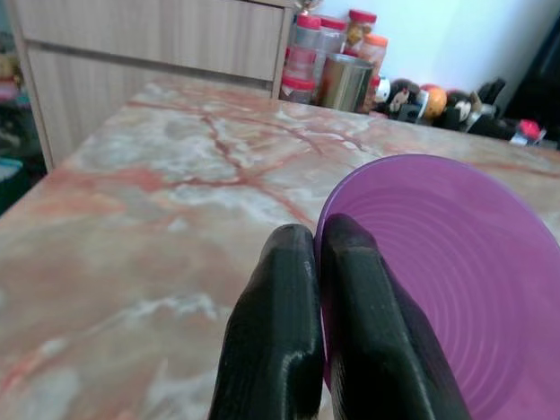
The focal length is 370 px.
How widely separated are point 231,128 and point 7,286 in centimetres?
38.0

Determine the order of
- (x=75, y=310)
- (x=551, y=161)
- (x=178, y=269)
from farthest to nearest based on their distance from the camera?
1. (x=551, y=161)
2. (x=178, y=269)
3. (x=75, y=310)

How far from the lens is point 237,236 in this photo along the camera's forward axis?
13.95 inches

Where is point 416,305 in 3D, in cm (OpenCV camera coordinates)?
(2.5, 1.8, 6.6)

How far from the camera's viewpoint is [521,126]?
1.232 metres

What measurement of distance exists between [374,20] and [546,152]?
2.373 ft

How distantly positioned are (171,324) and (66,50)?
838 mm

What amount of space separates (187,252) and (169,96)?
0.422 metres

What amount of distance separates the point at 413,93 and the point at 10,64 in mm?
1388

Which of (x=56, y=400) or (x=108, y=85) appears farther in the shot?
(x=108, y=85)

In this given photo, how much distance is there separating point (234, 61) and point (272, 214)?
0.565 meters

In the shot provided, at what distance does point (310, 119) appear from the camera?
0.672 metres

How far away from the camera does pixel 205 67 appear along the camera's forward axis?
84.2 cm

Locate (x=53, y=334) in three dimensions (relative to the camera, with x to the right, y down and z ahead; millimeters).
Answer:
(-149, 82, 240)

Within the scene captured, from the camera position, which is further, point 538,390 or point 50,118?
point 50,118

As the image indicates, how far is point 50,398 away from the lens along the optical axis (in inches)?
8.20

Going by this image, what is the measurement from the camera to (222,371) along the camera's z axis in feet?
0.199

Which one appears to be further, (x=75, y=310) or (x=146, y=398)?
(x=75, y=310)

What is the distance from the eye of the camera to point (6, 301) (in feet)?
0.836

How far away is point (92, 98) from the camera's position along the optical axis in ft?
2.927

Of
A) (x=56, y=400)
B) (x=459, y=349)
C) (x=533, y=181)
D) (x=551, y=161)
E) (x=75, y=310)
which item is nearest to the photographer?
(x=459, y=349)

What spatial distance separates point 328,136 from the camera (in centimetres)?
61.8

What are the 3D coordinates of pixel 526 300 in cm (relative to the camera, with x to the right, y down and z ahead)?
(8.0, 2.9, 11.6)
